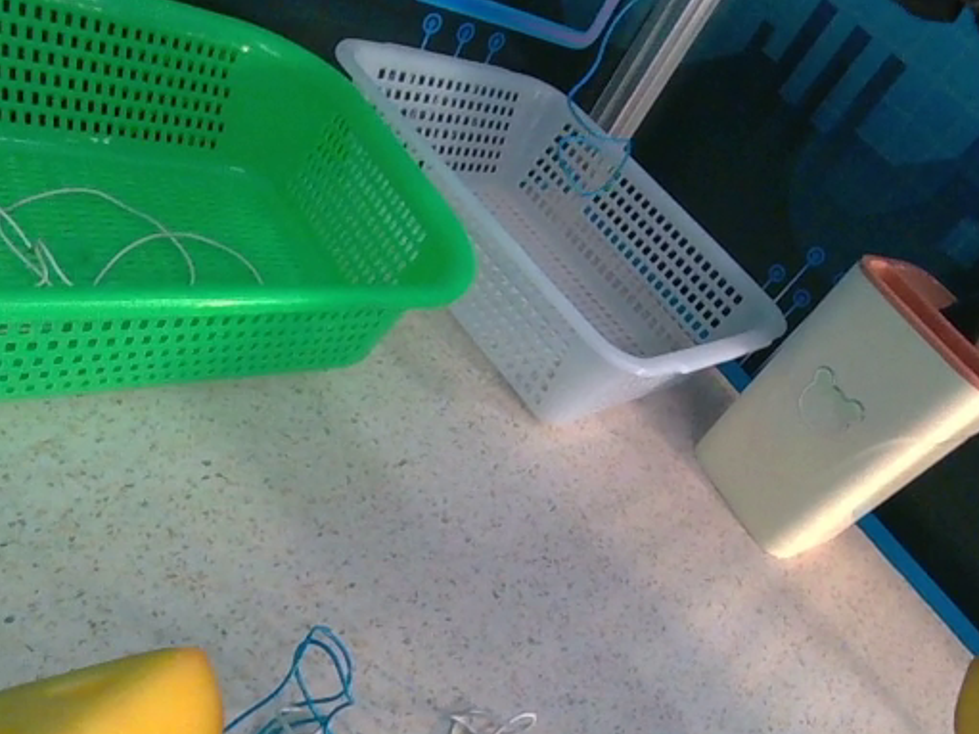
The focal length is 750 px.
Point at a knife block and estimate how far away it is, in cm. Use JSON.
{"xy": [874, 388], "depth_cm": 50.0}
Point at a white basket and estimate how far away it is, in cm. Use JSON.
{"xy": [602, 298], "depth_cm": 69.6}
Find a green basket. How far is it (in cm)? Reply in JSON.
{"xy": [177, 110], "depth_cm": 48.9}
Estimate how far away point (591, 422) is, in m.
0.572
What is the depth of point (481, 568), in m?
0.423
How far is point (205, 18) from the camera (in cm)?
47.0
